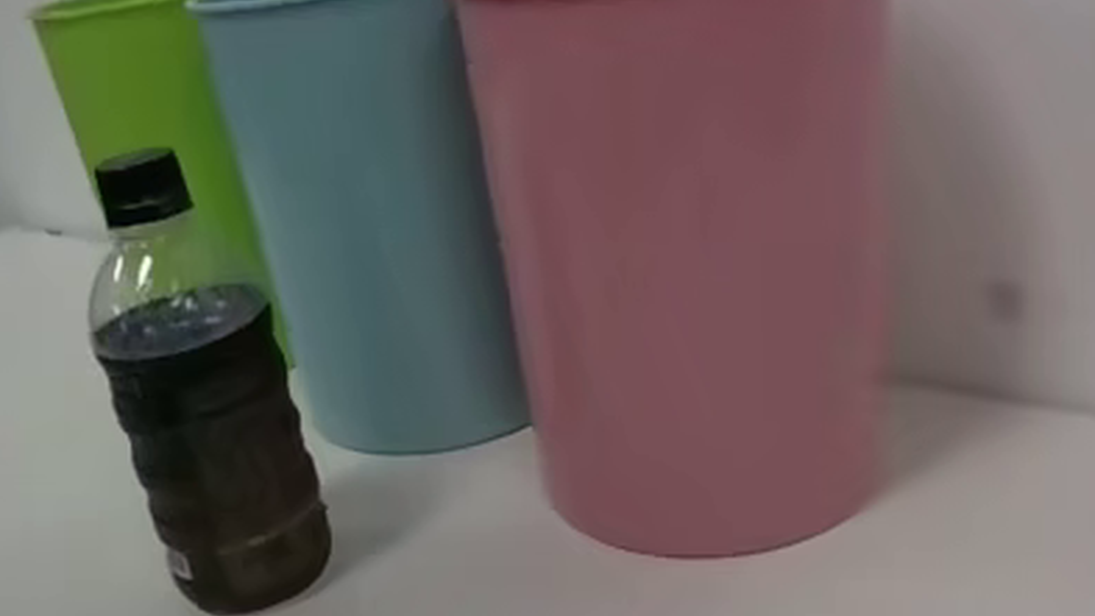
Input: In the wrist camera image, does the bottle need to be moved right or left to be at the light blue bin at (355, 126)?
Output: right
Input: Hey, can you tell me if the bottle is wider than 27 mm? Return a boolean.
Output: true
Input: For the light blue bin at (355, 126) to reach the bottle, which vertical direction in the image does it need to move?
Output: down
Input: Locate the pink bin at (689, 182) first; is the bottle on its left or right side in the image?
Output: left
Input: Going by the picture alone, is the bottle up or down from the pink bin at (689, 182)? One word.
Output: down
